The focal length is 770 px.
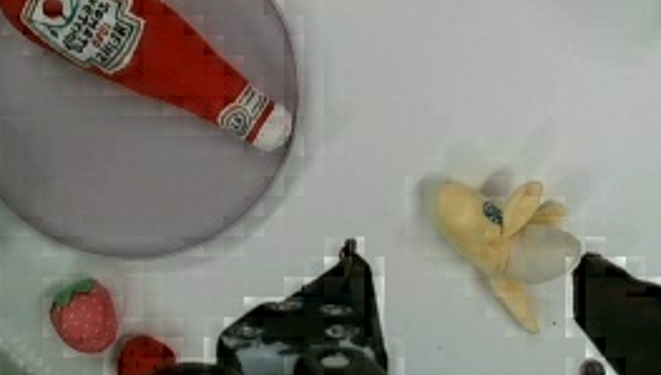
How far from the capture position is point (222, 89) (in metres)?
0.56

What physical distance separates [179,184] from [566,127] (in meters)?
0.30

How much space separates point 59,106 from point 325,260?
0.772ft

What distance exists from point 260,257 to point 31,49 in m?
0.24

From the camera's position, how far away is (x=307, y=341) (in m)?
0.12

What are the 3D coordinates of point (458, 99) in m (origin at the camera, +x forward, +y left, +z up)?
(0.598, -0.099, 0.068)

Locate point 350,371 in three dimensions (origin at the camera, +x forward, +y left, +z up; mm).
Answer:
(109, -3, -25)

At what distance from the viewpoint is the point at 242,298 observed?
23.87 inches

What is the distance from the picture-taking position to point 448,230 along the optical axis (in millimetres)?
594

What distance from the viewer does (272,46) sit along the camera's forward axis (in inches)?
23.55

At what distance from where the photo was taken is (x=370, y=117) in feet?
1.98

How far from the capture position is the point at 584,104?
60.3 cm

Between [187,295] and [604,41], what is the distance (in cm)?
37.9

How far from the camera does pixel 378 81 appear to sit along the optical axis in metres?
0.60

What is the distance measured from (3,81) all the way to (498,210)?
1.273 ft

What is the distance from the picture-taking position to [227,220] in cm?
59.8

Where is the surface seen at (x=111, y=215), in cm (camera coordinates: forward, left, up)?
(60.1, 16.9, -2.1)

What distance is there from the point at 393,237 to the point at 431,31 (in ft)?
0.53
